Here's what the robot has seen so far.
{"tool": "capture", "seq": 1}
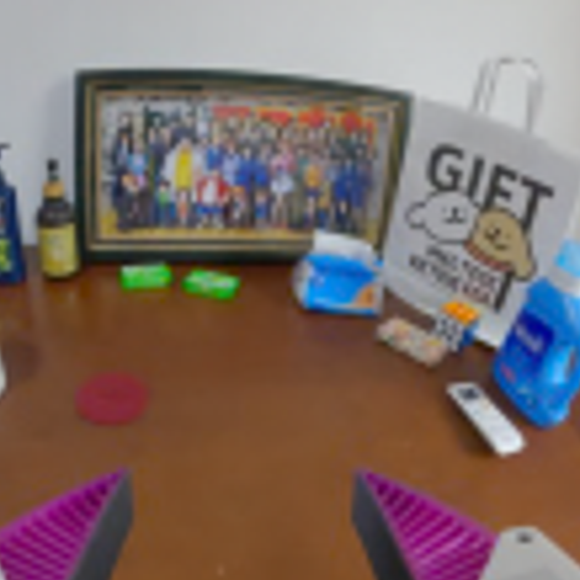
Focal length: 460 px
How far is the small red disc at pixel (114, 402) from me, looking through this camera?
0.506 m.
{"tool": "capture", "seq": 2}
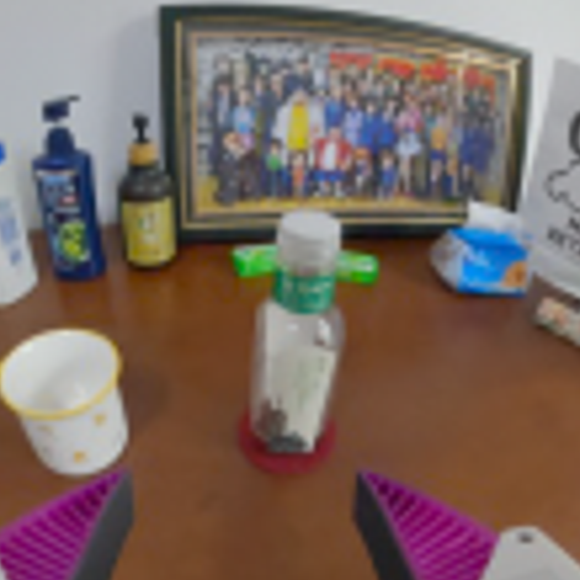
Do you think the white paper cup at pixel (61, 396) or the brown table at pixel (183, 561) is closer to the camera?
The brown table.
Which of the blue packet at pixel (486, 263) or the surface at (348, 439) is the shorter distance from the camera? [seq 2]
The surface at (348, 439).
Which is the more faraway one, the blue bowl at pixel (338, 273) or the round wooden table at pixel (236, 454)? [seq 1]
The blue bowl.
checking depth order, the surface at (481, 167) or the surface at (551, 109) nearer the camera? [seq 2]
The surface at (551, 109).
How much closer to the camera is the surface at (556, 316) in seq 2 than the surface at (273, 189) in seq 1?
0.261 m.
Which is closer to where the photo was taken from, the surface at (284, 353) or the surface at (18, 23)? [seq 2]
The surface at (284, 353).
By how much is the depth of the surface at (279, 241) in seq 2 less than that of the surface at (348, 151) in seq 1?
0.570 m.
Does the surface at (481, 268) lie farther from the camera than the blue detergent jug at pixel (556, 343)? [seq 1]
Yes.
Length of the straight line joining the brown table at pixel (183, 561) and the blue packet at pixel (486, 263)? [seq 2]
0.528 m.
